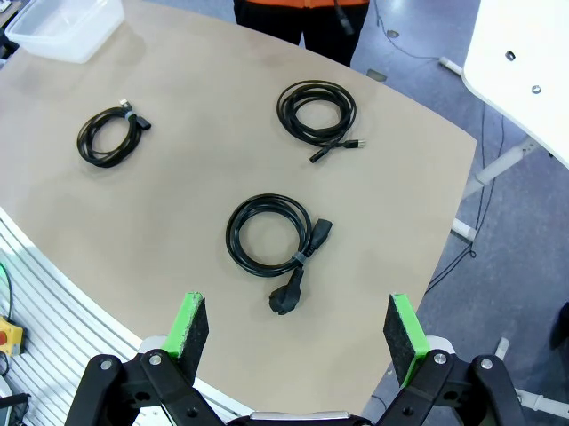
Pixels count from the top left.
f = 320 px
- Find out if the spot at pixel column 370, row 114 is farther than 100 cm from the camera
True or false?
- false
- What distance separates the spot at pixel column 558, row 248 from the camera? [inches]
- 53.7 in
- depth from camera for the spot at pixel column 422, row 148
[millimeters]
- 528 mm
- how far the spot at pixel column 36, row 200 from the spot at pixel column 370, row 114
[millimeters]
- 652 mm
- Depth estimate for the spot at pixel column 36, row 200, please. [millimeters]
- 495 mm
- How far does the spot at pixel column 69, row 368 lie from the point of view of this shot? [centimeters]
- 54.9 cm
